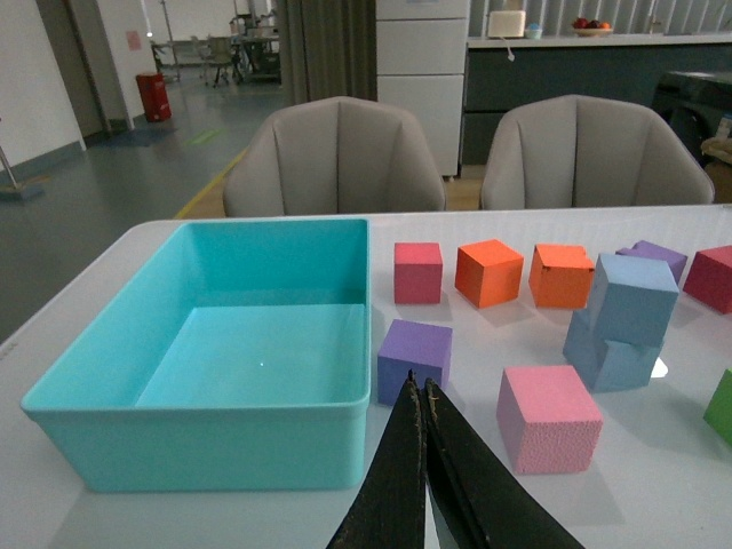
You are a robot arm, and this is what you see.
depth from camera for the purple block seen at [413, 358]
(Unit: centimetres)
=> roughly 39.8 cm
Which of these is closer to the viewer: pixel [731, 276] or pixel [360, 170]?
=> pixel [731, 276]
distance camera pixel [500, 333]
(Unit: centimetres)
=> roughly 53.2 cm
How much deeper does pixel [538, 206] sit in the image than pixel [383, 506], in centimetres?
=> roughly 95.7 cm
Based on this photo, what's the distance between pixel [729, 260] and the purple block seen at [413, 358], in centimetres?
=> roughly 43.5 cm
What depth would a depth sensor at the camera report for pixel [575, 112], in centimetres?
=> roughly 100.4 cm
